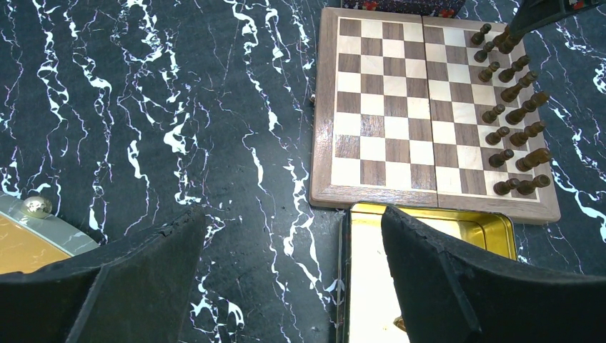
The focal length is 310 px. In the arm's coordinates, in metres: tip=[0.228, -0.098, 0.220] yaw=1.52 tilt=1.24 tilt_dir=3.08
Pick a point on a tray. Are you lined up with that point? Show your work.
Tray: pixel (366, 300)
Where the gripper would land if lowered straight down: (285, 256)
Error right in the image ≈ 0.087 m
Error up in the image ≈ -0.046 m
Image right, in the arm's axes = (cos(yaw), sin(yaw)) = (cos(1.52), sin(1.52)) = (0.051, 0.999)
Image up, in the arm's axes = (-sin(yaw), cos(yaw)) = (-0.999, 0.051)
Move = error right · image right + error up · image up = 0.087 · (0.051, 0.999) + (-0.046) · (-0.999, 0.051) = (0.050, 0.085) m
Goal = tip + move = (0.228, -0.098) + (0.050, 0.085) = (0.278, -0.013) m
Distance to move = √(0.050² + 0.085²) = 0.099 m
Lined up (within 0.02 m)? 0.099 ≥ 0.02, so no
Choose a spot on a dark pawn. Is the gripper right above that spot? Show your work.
Dark pawn: pixel (542, 181)
Where the gripper would land if lowered straight down: (285, 256)
Error right in the image ≈ 0.276 m
Error up in the image ≈ 0.074 m
Image right, in the arm's axes = (cos(yaw), sin(yaw)) = (cos(1.52), sin(1.52)) = (0.051, 0.999)
Image up, in the arm's axes = (-sin(yaw), cos(yaw)) = (-0.999, 0.051)
Move = error right · image right + error up · image up = 0.276 · (0.051, 0.999) + 0.074 · (-0.999, 0.051) = (-0.060, 0.279) m
Goal = tip + move = (0.228, -0.098) + (-0.060, 0.279) = (0.168, 0.181) m
Distance to move = √((-0.060)² + 0.279²) = 0.285 m
Lined up (within 0.02 m)? 0.285 ≥ 0.02, so no
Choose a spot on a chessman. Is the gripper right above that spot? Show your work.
Chessman: pixel (504, 42)
Where the gripper would land if lowered straight down: (285, 256)
Error right in the image ≈ 0.283 m
Error up in the image ≈ 0.270 m
Image right, in the arm's axes = (cos(yaw), sin(yaw)) = (cos(1.52), sin(1.52)) = (0.051, 0.999)
Image up, in the arm's axes = (-sin(yaw), cos(yaw)) = (-0.999, 0.051)
Move = error right · image right + error up · image up = 0.283 · (0.051, 0.999) + 0.270 · (-0.999, 0.051) = (-0.255, 0.296) m
Goal = tip + move = (0.228, -0.098) + (-0.255, 0.296) = (-0.027, 0.198) m
Distance to move = √((-0.255)² + 0.296²) = 0.391 m
Lined up (within 0.02 m)? 0.391 ≥ 0.02, so no
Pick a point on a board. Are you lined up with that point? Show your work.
Board: pixel (402, 151)
Where the gripper would land if lowered straight down: (285, 256)
Error right in the image ≈ 0.136 m
Error up in the image ≈ 0.119 m
Image right, in the arm's axes = (cos(yaw), sin(yaw)) = (cos(1.52), sin(1.52)) = (0.051, 0.999)
Image up, in the arm's axes = (-sin(yaw), cos(yaw)) = (-0.999, 0.051)
Move = error right · image right + error up · image up = 0.136 · (0.051, 0.999) + 0.119 · (-0.999, 0.051) = (-0.112, 0.142) m
Goal = tip + move = (0.228, -0.098) + (-0.112, 0.142) = (0.116, 0.044) m
Distance to move = √((-0.112)² + 0.142²) = 0.181 m
Lined up (within 0.02 m)? 0.181 ≥ 0.02, so no
